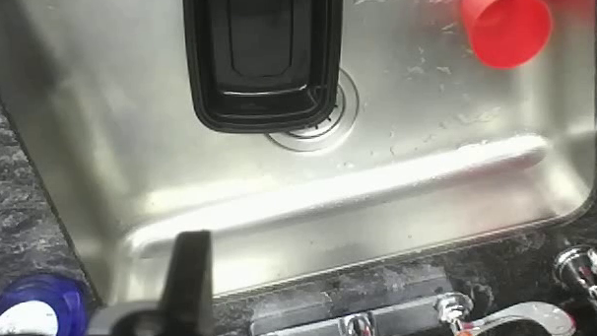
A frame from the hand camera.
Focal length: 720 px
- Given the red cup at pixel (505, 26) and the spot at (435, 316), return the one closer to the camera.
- the red cup at pixel (505, 26)
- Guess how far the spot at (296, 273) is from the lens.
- 83.1 cm
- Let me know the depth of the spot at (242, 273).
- 84.1 cm
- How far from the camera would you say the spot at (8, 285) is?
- 75.6 cm
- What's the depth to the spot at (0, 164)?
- 67.7 cm
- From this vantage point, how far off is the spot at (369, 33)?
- 77.1 cm
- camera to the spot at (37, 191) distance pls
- 69.9 cm
